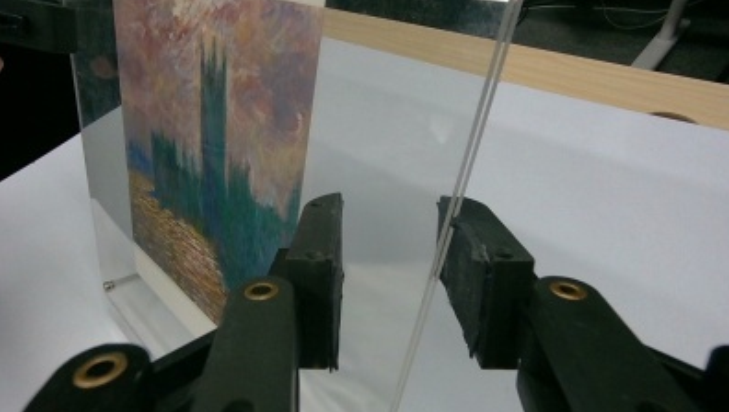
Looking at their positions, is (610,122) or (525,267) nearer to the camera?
(525,267)

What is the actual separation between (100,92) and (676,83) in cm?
47.7

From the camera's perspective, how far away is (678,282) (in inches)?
9.64

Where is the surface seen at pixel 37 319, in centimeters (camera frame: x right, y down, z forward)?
(-26.8, 9.3, 32.2)

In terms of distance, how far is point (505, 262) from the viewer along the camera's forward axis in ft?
0.244

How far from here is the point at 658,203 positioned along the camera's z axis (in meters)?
0.282

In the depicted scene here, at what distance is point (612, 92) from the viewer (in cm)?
39.4

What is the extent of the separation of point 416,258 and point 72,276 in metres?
0.371

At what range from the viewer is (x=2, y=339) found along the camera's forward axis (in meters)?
0.316

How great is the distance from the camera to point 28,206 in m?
0.429

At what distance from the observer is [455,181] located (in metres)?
0.085

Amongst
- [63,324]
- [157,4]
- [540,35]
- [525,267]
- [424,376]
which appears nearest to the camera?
[525,267]

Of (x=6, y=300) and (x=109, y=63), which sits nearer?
(x=109, y=63)

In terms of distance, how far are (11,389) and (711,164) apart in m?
0.532

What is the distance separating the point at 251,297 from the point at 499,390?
0.669 feet

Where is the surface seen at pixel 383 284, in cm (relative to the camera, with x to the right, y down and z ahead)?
(0.5, 2.1, 10.8)

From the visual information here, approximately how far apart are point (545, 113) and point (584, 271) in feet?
0.541

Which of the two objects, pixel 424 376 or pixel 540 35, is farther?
pixel 540 35

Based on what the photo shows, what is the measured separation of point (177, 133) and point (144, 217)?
75 mm

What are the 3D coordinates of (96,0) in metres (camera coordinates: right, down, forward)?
(-0.138, -0.105, 0.201)

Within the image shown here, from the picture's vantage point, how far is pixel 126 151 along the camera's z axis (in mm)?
224

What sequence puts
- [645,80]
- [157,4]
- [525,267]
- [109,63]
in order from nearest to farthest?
[525,267] < [157,4] < [109,63] < [645,80]

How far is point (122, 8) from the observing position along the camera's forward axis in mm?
193
